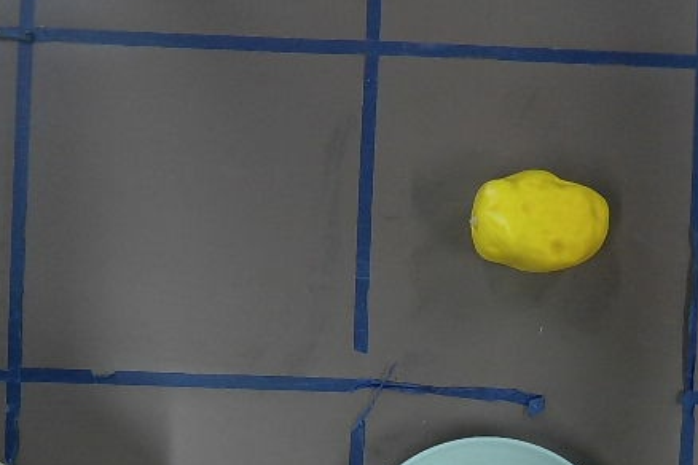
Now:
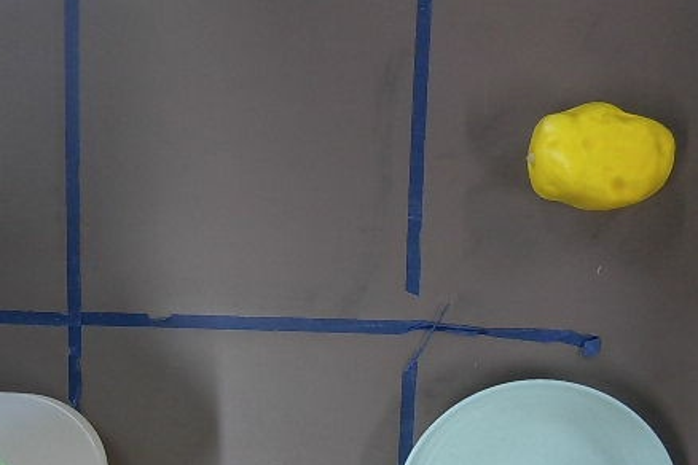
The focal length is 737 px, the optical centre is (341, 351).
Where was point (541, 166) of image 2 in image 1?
[483, 228]
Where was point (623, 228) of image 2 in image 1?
[563, 290]
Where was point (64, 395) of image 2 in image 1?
[0, 454]
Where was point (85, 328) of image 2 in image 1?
[24, 385]
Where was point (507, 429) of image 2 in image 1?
out of view
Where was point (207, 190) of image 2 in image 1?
[157, 247]
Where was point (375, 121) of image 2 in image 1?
[324, 184]
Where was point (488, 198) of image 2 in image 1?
[433, 259]
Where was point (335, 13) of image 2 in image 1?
[286, 81]
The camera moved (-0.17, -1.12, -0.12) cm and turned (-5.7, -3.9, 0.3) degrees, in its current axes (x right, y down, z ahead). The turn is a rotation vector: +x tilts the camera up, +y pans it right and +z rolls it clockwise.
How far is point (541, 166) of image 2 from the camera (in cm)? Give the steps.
In image 1: (483, 228)
Lens distortion: small
Without the rotation = (483, 228) rotated by (5.7, 3.9, -0.3) degrees = (539, 148)
Disparity in y = 148 - 166 = -18 px
Pixels from centre = 148 - 351 = -203 px
Depth = (focal length * move down - pixels from centre * move ahead) / disparity = (737 * (-1.12) - (-203) * (-0.12)) / (-18) = (-825.44 - 24.36) / (-18) = -849.8 / (-18) = 47.2 cm
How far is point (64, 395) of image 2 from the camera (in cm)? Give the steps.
In image 1: (0, 454)
Lens distortion: small
Without the rotation = (0, 454) rotated by (5.7, 3.9, -0.3) degrees = (62, 380)
Disparity in y = 380 - 395 = -15 px
Pixels from centre = 380 - 351 = 29 px
Depth = (focal length * move down - pixels from centre * move ahead) / disparity = (737 * (-1.12) - 29 * (-0.12)) / (-15) = (-825.44 - (-3.48)) / (-15) = -821.96 / (-15) = 54.8 cm
